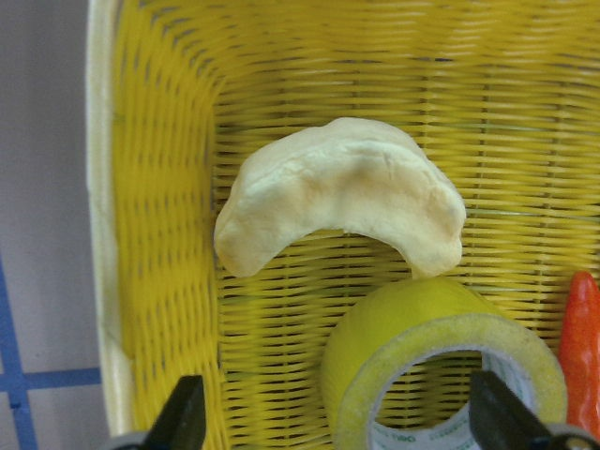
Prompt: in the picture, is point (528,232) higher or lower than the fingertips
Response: higher

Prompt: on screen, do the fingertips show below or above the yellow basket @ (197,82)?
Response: below

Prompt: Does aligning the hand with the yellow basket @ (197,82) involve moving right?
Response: no

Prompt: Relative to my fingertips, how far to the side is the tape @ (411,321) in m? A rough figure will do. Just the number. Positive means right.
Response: 0.04

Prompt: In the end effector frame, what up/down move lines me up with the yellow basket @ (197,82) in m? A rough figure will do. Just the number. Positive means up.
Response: 0.12

